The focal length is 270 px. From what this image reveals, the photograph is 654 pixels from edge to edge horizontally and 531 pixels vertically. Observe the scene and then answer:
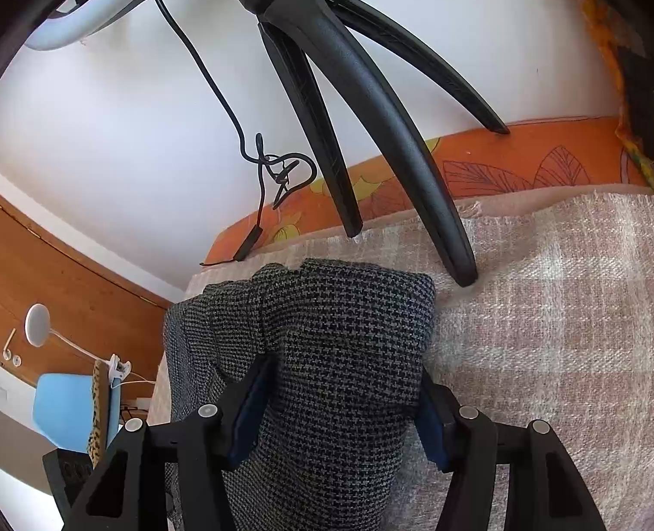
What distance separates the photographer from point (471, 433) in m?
0.06

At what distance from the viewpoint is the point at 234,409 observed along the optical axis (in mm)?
74

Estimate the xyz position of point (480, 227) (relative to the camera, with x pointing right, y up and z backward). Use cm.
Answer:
(7.6, 2.0, -11.6)

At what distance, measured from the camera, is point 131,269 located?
130.6 centimetres

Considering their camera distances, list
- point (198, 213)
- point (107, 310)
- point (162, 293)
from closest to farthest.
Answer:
point (198, 213) < point (107, 310) < point (162, 293)

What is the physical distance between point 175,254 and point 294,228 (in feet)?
2.23

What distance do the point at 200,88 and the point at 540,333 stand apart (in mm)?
303

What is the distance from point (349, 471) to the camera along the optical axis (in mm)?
72

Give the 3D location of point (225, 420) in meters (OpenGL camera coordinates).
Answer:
(-0.032, -0.047, -0.068)

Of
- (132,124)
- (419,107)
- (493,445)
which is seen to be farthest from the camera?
(132,124)

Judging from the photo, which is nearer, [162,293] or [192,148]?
[192,148]

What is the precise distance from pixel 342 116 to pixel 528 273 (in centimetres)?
18.1

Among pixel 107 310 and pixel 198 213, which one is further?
pixel 107 310

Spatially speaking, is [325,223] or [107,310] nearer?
[325,223]

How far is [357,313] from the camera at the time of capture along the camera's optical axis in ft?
0.30

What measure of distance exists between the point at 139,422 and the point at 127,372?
832 millimetres

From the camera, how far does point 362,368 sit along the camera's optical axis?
85 mm

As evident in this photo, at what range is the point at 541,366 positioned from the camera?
0.07 m

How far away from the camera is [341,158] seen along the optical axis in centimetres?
13.1

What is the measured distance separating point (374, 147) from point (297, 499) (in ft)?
0.82

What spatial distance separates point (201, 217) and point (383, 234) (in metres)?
0.41

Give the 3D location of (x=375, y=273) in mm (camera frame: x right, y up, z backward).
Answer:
(17, -3, -95)

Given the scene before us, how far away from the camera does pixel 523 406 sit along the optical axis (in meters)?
0.07
